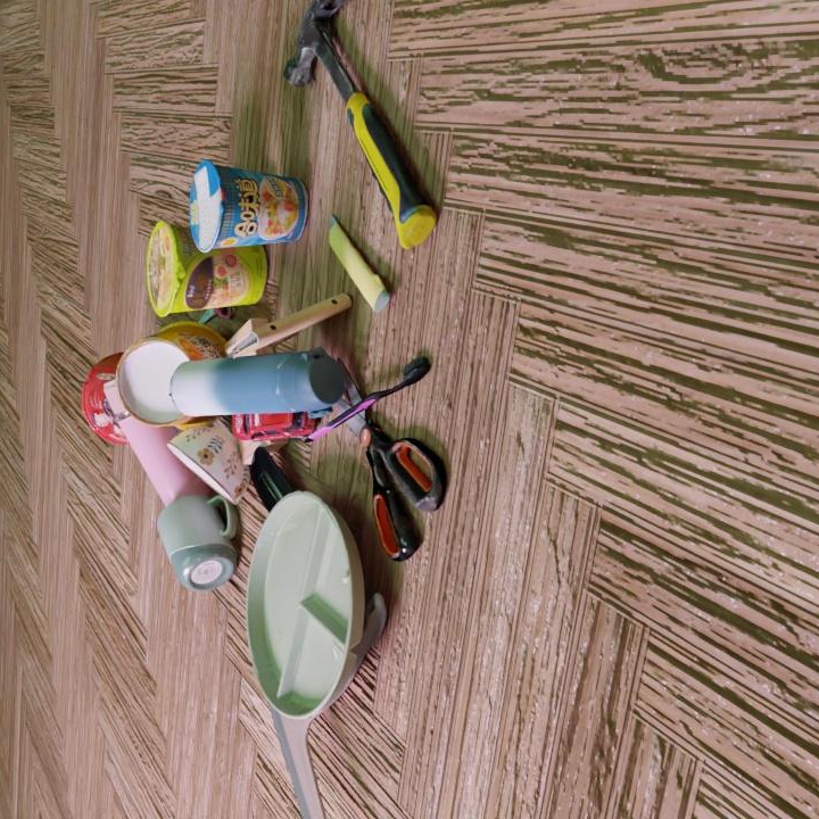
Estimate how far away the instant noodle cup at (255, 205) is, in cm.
114.6
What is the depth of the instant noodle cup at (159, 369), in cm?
129.8
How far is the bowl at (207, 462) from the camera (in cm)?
129.3
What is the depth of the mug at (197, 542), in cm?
135.4
